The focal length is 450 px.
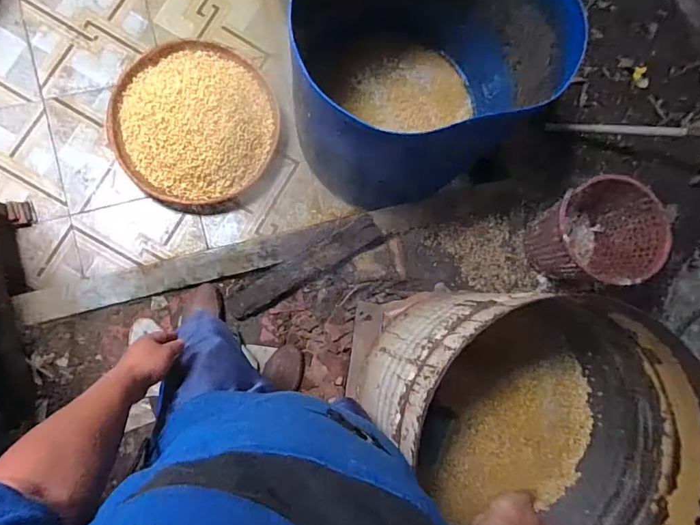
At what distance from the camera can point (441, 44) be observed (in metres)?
1.471

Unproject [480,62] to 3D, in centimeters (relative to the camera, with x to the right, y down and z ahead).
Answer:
(38.9, -61.0, 141.0)

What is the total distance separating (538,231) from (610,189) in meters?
0.216

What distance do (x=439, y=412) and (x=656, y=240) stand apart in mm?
755

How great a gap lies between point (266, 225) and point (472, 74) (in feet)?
2.675

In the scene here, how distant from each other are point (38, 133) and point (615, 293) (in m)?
1.988

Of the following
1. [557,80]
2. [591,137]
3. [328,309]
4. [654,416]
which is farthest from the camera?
[591,137]

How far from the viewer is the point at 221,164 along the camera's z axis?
137.1 centimetres

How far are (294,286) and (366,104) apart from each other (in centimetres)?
63.2

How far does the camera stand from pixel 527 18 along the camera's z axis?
3.925ft

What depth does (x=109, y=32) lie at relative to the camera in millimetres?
1458

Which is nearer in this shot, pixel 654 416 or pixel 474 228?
pixel 654 416

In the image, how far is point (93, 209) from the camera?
1.386m

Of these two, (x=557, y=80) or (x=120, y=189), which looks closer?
(x=557, y=80)

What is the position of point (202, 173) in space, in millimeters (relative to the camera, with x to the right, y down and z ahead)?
(-471, -282, 1369)

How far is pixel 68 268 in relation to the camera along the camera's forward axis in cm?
135.3

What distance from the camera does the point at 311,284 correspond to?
1.340 meters

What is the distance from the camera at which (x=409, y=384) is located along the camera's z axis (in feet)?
2.762

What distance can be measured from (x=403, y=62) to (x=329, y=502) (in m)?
1.439

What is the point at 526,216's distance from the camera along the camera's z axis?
4.811 feet

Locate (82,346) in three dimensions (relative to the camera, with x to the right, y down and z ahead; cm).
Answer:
(-78.9, 24.7, 123.3)

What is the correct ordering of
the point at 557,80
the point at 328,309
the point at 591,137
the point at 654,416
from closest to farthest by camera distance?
the point at 654,416
the point at 557,80
the point at 328,309
the point at 591,137

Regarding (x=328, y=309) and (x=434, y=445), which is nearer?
(x=434, y=445)
